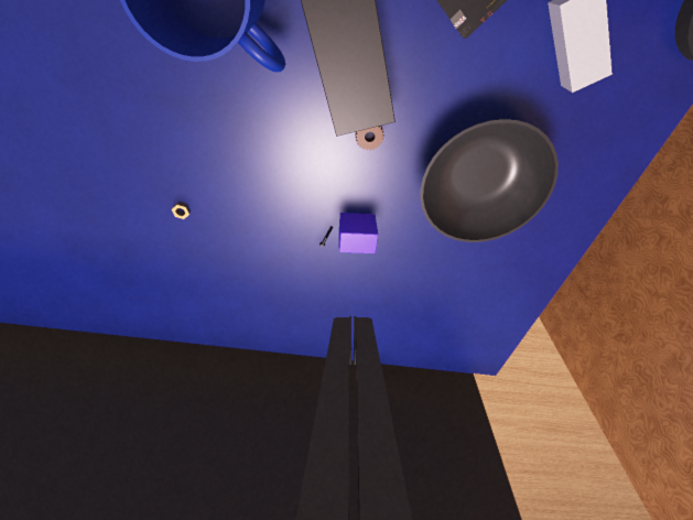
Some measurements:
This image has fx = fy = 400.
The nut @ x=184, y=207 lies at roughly 44 centimeters from the camera.
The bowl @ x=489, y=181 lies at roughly 43 centimeters from the camera.
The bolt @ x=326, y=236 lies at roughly 47 centimeters from the camera.
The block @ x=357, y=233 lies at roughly 43 centimeters from the camera.
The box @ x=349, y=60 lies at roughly 33 centimeters from the camera.
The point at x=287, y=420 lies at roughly 61 centimeters from the camera.
